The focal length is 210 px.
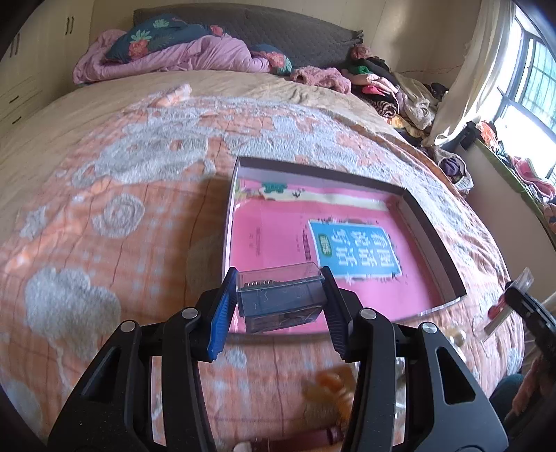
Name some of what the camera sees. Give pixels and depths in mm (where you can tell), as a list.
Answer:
- tray (431, 231): 278 mm
- small clear box (279, 296)
- bed (104, 195): 210 mm

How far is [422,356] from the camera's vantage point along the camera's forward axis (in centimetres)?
4.8

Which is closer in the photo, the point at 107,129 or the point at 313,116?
the point at 107,129

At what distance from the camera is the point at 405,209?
33.8 cm

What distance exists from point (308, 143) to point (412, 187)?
275 mm

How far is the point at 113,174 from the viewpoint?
0.241 meters

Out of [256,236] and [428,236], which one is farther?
[428,236]

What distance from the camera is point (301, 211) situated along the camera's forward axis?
11.13 inches

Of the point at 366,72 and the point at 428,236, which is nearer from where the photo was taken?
the point at 428,236

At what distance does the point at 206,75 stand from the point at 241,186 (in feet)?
3.164

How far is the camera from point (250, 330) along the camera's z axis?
105mm

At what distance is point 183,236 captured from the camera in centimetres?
21.3

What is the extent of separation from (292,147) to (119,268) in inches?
14.38

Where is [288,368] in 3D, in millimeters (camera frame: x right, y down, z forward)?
(9, 122, 148)

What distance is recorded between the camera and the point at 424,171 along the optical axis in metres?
0.546

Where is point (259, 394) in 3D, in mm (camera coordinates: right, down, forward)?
(-14, 136, 129)

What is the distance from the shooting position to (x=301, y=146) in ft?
1.383

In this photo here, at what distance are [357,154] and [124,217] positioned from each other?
0.490m
